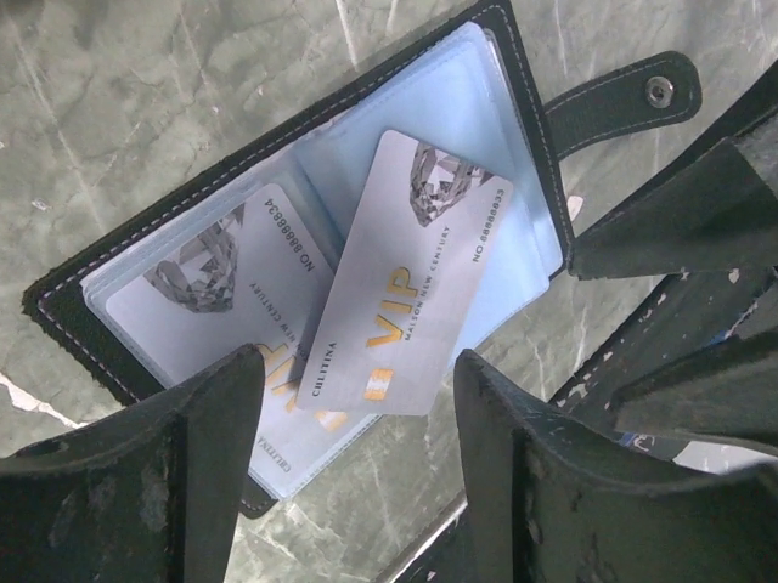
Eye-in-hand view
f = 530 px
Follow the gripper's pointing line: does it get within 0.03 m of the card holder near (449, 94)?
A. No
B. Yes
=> A
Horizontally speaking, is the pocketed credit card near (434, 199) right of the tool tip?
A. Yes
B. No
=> A
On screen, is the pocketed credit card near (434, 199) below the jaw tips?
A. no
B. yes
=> A
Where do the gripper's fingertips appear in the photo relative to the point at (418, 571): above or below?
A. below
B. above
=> B
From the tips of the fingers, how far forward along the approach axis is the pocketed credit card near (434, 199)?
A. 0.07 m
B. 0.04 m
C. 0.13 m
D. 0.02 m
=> B
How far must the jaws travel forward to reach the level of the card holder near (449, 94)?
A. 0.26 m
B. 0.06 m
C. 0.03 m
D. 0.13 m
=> B
